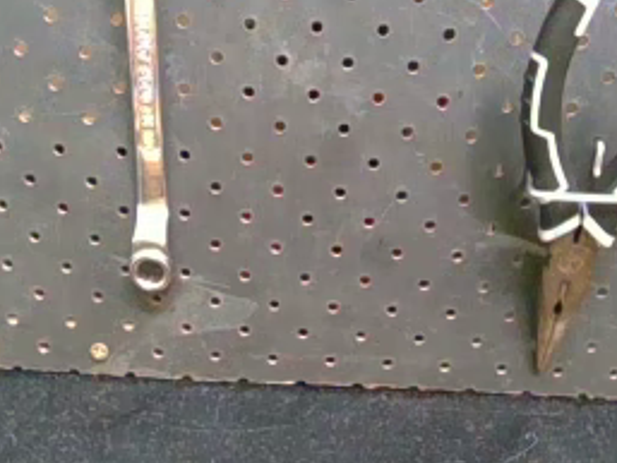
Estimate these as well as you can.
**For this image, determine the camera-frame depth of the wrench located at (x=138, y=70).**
It's roughly 310 millimeters from the lens.

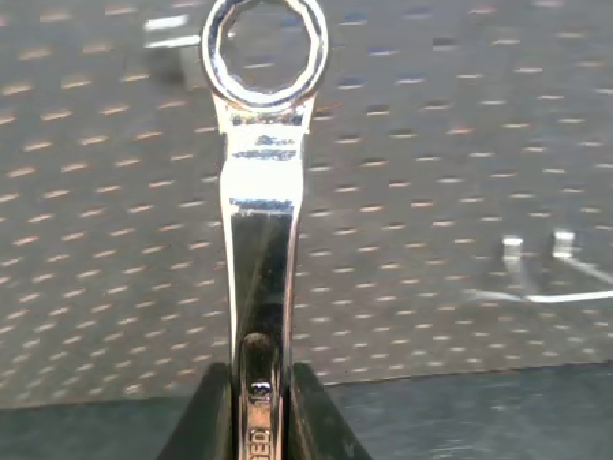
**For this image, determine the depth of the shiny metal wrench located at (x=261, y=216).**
It's roughly 80 millimeters from the lens.

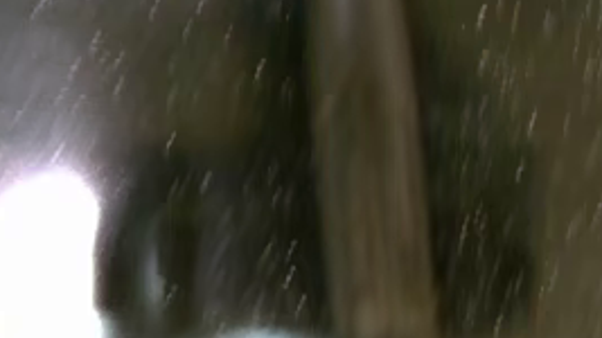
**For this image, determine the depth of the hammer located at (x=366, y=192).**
It's roughly 112 millimeters from the lens.

